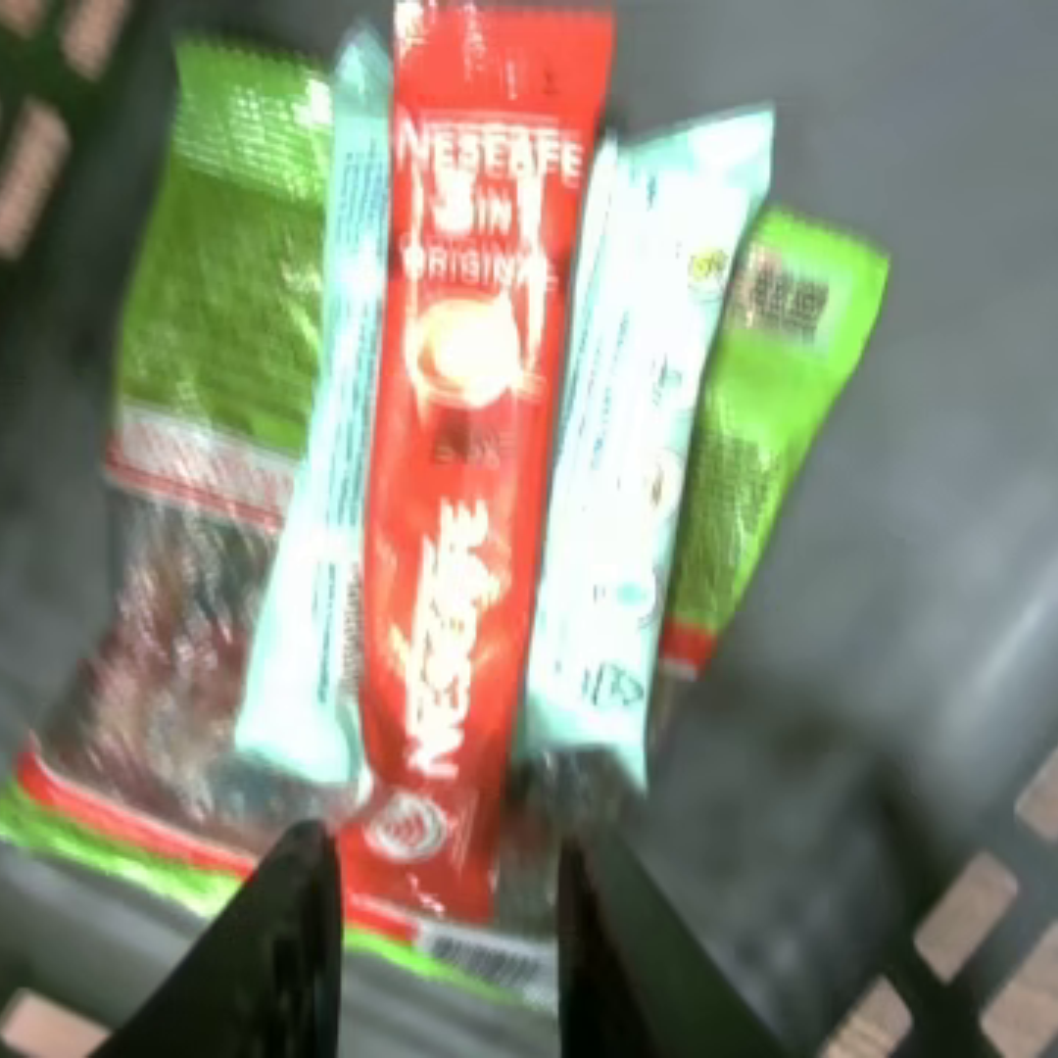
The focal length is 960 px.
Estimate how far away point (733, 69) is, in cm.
18.7
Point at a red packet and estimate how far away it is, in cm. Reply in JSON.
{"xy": [501, 72], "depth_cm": 15.4}
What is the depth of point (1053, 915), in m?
0.175
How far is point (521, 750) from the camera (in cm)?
16.9
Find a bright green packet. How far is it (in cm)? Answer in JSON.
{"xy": [809, 277], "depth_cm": 18.4}
